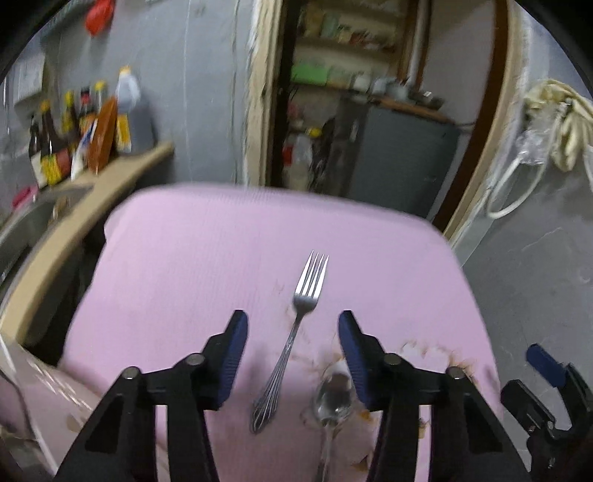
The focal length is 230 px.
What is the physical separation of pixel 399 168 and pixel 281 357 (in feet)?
3.209

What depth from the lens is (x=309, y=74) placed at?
117.1 cm

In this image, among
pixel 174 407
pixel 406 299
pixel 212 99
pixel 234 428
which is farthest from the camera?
pixel 212 99

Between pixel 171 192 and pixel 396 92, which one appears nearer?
pixel 171 192

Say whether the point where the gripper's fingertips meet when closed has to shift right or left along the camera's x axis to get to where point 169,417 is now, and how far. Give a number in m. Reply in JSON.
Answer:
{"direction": "left", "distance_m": 0.035}

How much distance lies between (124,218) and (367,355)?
11.72 inches

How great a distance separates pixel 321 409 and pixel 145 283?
0.203 meters

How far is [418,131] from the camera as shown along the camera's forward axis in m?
0.748

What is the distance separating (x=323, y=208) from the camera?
300mm

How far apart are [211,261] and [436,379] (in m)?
0.220

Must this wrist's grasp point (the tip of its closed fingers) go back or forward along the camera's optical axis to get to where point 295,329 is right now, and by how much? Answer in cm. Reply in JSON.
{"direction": "forward", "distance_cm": 7.4}

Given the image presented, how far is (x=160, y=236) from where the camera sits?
0.227 meters

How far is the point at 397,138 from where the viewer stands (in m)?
0.781

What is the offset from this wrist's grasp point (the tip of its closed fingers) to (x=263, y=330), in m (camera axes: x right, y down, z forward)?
(-0.026, 0.030, 0.068)

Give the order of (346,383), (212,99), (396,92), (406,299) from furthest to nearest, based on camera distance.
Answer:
(396,92), (212,99), (406,299), (346,383)

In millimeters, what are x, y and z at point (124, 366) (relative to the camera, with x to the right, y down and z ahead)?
(-149, 95, 143)

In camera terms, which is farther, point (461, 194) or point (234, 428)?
point (461, 194)

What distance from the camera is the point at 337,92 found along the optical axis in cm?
138.1

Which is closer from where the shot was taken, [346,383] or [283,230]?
[346,383]

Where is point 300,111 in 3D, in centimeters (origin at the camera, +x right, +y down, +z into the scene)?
(5.7, -114.0, 150.5)

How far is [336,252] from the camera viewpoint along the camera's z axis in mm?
266

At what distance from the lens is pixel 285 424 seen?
14.3 centimetres

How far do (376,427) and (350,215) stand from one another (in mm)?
255

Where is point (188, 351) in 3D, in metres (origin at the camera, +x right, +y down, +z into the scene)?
(-0.090, 0.080, 0.170)

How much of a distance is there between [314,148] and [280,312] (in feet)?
4.766

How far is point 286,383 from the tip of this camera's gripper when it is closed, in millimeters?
77

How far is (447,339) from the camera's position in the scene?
20.1 cm
